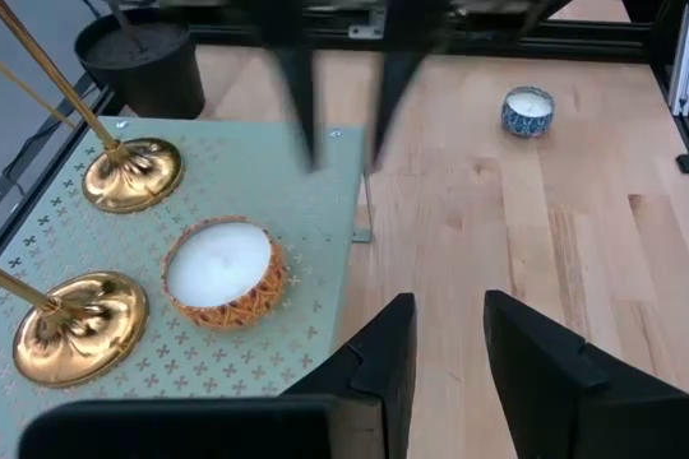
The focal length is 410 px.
Where does the bases at (x=79, y=324) sit laterally compared with the fingertips? (Unit: centimeters) Answer in a sentence. Answer: The left-right offset of the bases at (x=79, y=324) with respect to the end effector is 18.4 centimetres left.
how far till the fingertips are even with the orange woven holder at (x=225, y=270)
(Unit: centimeters) Answer in a sentence. Answer: Moving straight along its axis, the tool tip reaches the level of the orange woven holder at (x=225, y=270) after 10.0 centimetres.
how far forward must the claw go to be level with the bases at (x=79, y=324)
(Unit: centimeters) Answer in a sentence. Answer: In the gripper's forward direction, the gap from the tips to the bases at (x=79, y=324) measures 9.0 centimetres.
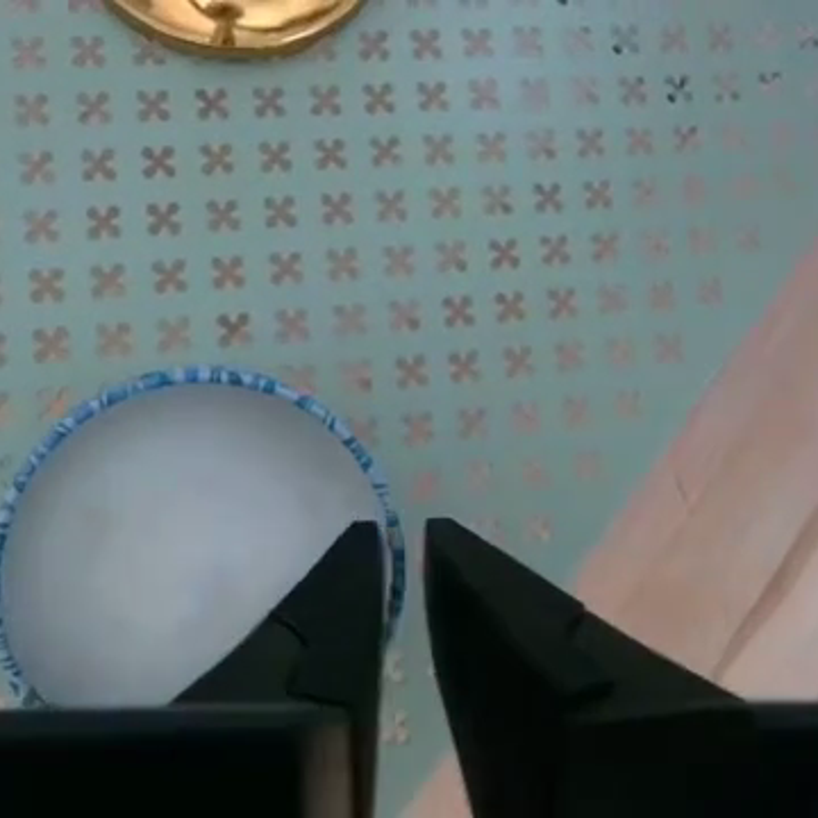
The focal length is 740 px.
Where does the blue-and-white bowl at (x=176, y=546) sit laterally compared with the fingertips? (Unit: centimeters) Answer in a sentence. Answer: The left-right offset of the blue-and-white bowl at (x=176, y=546) with respect to the end effector is 3.8 centimetres left.
how far till the fingertips are even with the blue-and-white bowl at (x=176, y=546)
(Unit: centimeters) Answer in a sentence. Answer: Moving straight along its axis, the tool tip reaches the level of the blue-and-white bowl at (x=176, y=546) after 2.1 centimetres.
